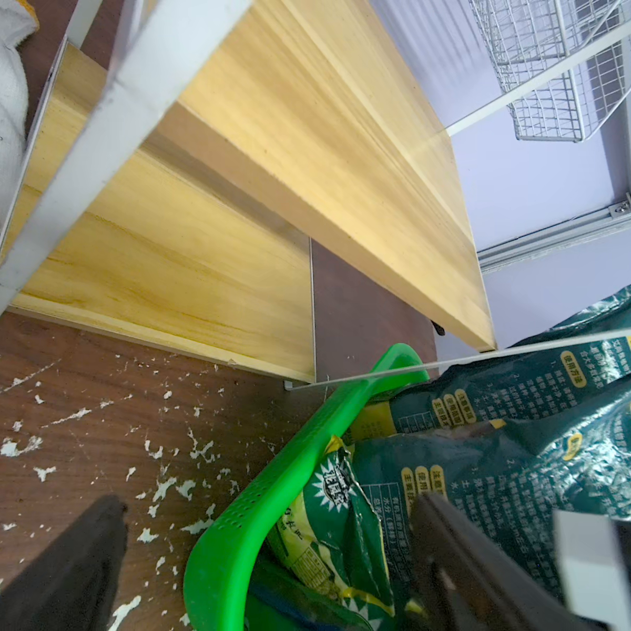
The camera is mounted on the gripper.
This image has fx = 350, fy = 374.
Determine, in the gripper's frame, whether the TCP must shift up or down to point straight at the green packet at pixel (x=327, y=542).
Down.
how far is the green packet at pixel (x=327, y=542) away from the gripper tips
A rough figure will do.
Approximately 7 inches.
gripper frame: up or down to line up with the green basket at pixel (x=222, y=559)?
Down.
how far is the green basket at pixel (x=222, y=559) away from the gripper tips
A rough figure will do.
Approximately 5 inches.
